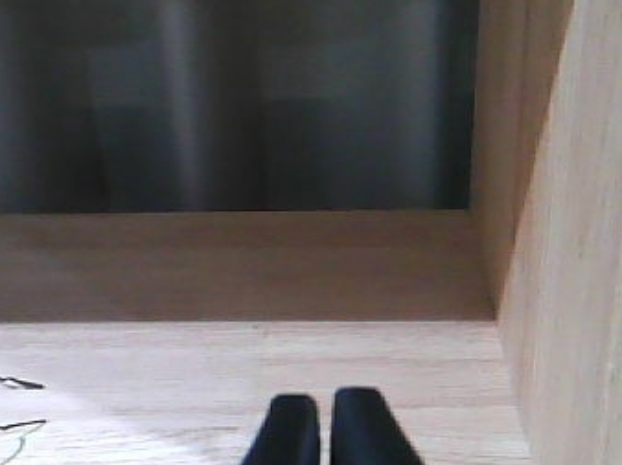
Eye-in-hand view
**Ranking the point at (350, 199) and the point at (48, 300) by distance from the camera, which comes out farther?**
The point at (350, 199)

**Which of these is closer to the viewer: the point at (602, 22) or the point at (172, 6)?**
The point at (602, 22)

**If you measured from the camera, would the point at (604, 396) or the point at (402, 122) be closer?**
The point at (604, 396)

**What is the Euclidean distance between the point at (402, 122) and the point at (604, 396)? Round it.**
15 in

**What's the distance to the point at (21, 261) from the camera position? Round it.**
19 in

**Please compute the straight-line distance between the point at (172, 6) and the point at (48, 300). Round it.**
9 in

